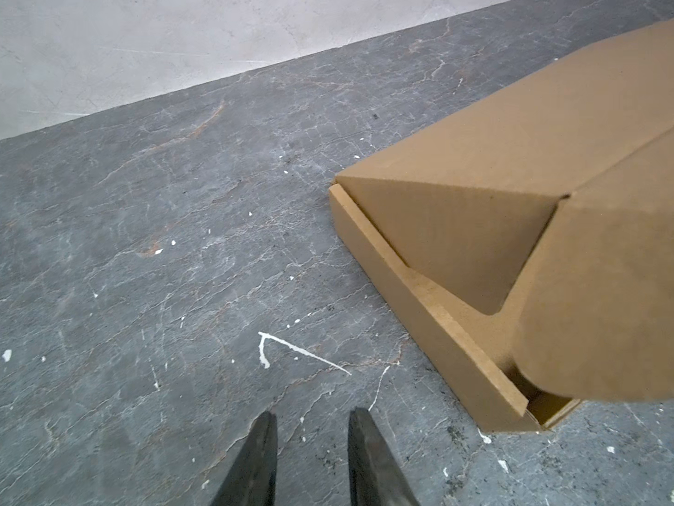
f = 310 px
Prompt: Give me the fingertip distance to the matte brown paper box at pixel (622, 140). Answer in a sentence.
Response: The distance from the fingertips to the matte brown paper box is 0.122 m.

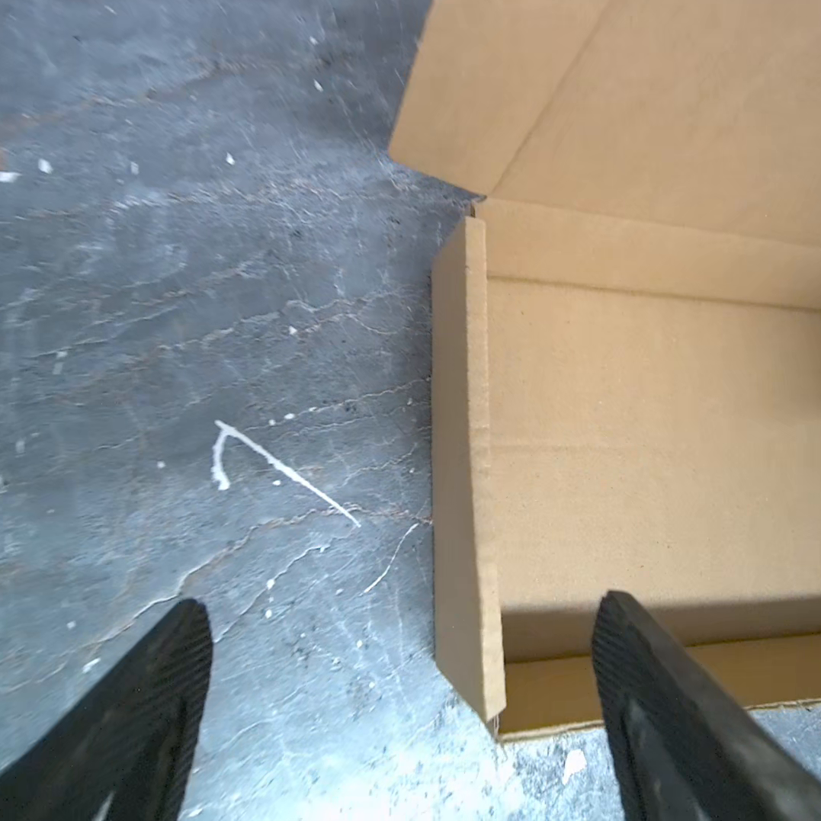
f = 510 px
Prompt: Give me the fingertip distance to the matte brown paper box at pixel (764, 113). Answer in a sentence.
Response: The distance from the fingertips to the matte brown paper box is 0.165 m.

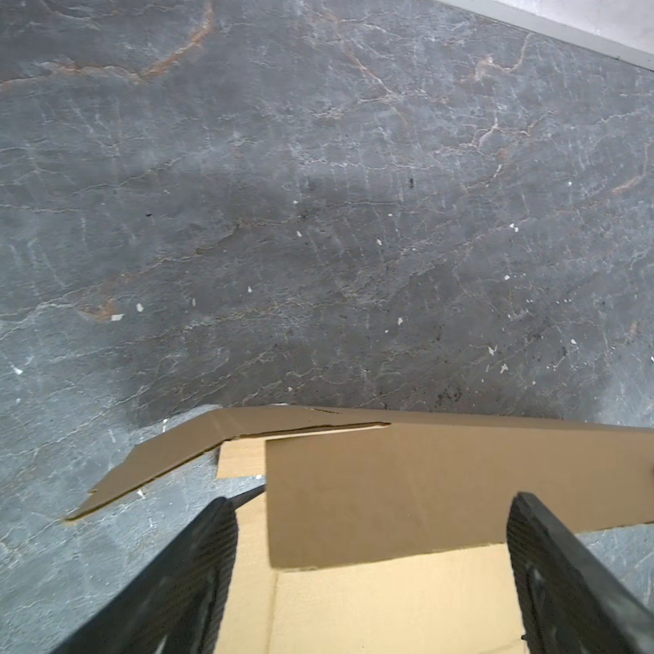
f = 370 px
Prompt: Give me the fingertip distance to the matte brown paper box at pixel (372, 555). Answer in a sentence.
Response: The distance from the fingertips to the matte brown paper box is 0.026 m.

